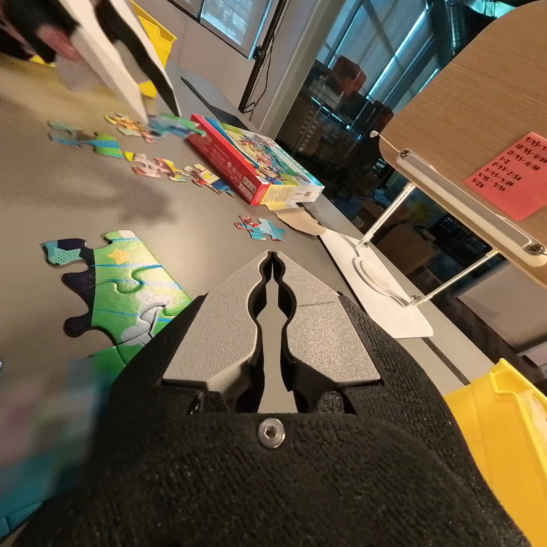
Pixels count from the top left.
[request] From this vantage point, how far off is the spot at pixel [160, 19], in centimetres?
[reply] About 217.1cm.
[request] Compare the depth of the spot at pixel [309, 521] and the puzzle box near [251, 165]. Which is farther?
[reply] The puzzle box near [251, 165] lies farther out.
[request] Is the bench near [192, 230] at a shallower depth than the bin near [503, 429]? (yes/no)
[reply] No
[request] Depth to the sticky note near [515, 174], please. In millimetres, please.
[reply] Somewhere near 269mm.
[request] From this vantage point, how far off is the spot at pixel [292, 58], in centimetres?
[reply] It's roughly 275.8cm from the lens.
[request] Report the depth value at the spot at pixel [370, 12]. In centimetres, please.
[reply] It's about 329.6cm away.
